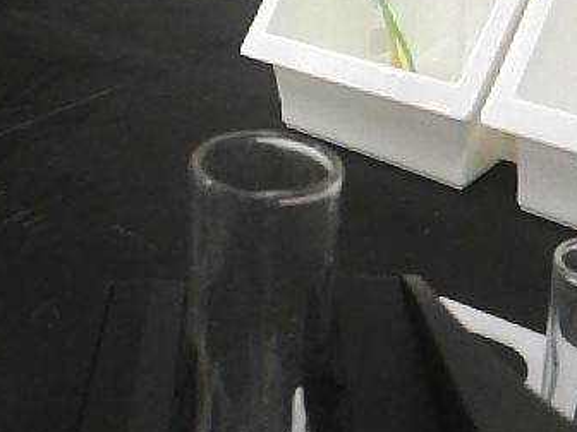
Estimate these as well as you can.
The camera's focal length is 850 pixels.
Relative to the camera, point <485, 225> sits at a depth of 18.1 inches.
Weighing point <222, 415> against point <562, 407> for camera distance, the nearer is point <222, 415>.
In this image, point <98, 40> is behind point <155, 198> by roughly 9.1 inches.
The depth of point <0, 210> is 19.6 inches.
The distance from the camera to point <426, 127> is 18.0 inches.
